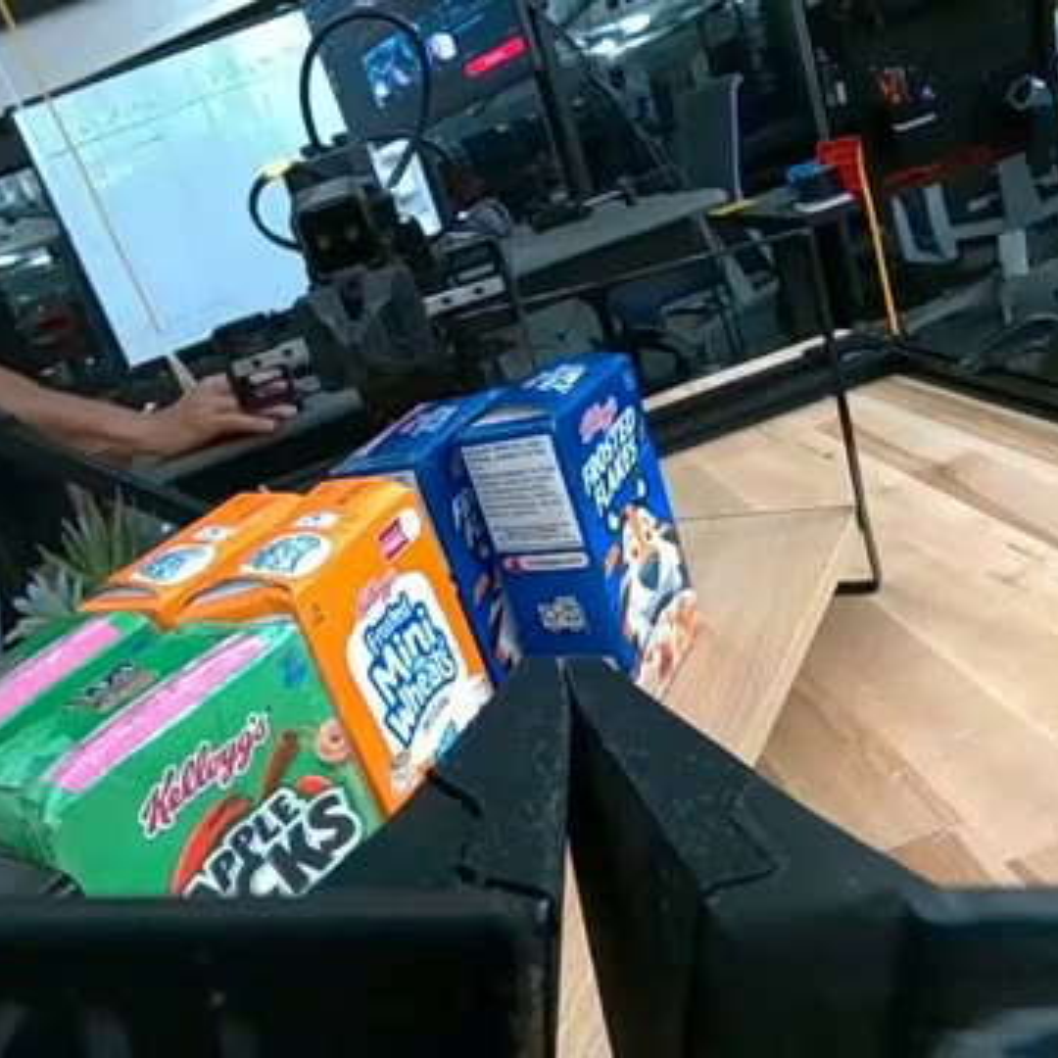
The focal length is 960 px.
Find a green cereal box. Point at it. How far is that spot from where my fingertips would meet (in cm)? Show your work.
Where the fingertips would meet: pixel (574, 693), depth ≈ 10.9 cm
Green cereal box: pixel (198, 803), depth ≈ 21.5 cm
Ahead = object depth − fingertip depth = 21.5 − 10.9 = 10.6 cm
Right of the fingertips ≈ -7.5 cm
Down from the fingertips ≈ 4.3 cm
Total distance = √(ahead² + right² + down²) = √(10.6² + (-7.5)² + 4.3²) = 13.7 cm
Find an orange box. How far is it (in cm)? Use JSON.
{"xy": [348, 574], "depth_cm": 26.7}
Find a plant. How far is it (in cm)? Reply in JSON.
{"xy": [113, 533], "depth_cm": 69.3}
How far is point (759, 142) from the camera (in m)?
3.435
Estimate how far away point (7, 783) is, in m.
0.208
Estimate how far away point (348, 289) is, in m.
0.560
